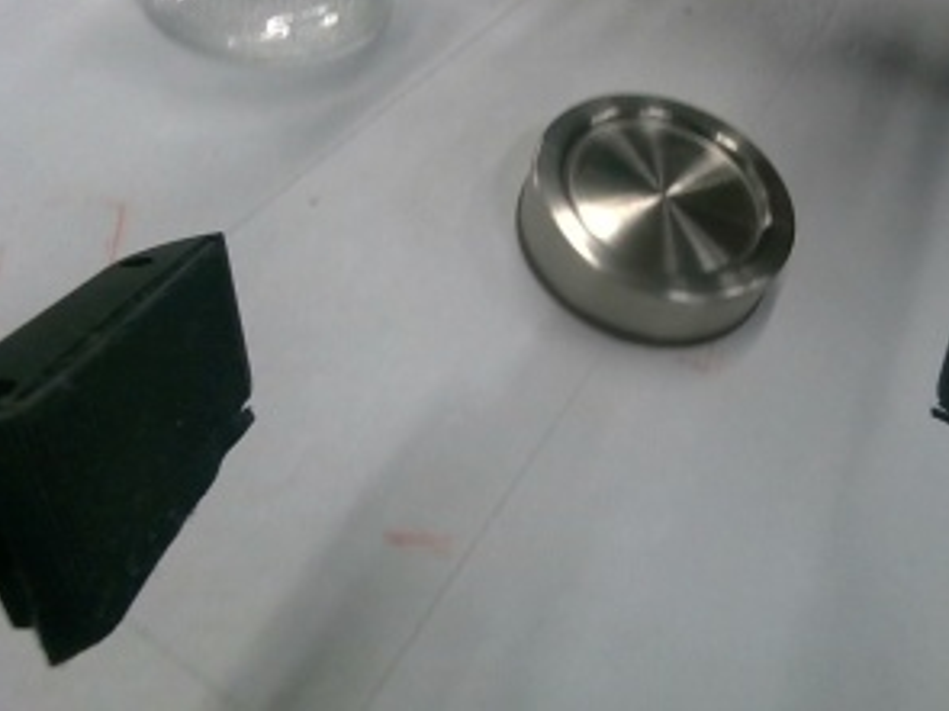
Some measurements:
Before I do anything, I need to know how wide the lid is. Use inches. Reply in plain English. 2.7 inches
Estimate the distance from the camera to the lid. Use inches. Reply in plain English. About 7.1 inches.
